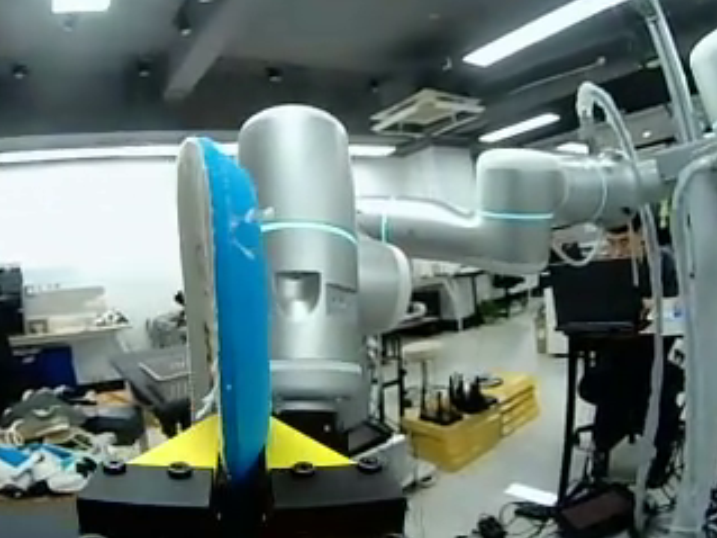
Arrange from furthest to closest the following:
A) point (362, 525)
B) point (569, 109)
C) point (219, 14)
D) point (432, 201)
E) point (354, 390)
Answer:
point (569, 109), point (219, 14), point (432, 201), point (354, 390), point (362, 525)

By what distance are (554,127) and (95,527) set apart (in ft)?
23.187

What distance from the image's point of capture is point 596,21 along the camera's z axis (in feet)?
12.672

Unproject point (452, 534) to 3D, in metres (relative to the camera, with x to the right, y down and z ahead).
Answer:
(0.433, 1.048, 1.676)

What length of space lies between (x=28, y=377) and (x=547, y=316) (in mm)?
4629

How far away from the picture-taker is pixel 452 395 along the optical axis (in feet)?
8.181

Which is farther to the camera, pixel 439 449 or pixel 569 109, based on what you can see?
pixel 569 109

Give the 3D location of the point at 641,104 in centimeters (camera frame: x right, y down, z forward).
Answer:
(378.2, -196.4, 508.2)

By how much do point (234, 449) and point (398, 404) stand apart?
2.708 meters

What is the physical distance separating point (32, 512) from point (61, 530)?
0.309ft

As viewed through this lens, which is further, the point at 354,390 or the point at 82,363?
the point at 82,363

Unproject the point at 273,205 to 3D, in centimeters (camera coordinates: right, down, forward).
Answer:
(-6.0, -4.5, 33.0)

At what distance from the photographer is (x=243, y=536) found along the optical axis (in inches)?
3.55

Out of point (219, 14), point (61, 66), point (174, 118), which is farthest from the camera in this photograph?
point (174, 118)

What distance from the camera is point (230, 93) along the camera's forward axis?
4.827 metres

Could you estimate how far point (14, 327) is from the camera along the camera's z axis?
3.445m

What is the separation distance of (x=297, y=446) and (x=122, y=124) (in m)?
4.928

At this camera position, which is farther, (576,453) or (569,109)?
(569,109)

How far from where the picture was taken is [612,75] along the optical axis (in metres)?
4.437

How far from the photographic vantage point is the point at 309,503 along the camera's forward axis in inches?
2.97

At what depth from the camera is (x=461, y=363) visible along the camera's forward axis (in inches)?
173.66

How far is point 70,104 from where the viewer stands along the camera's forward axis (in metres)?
3.857

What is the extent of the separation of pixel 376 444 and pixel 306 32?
381.2 centimetres
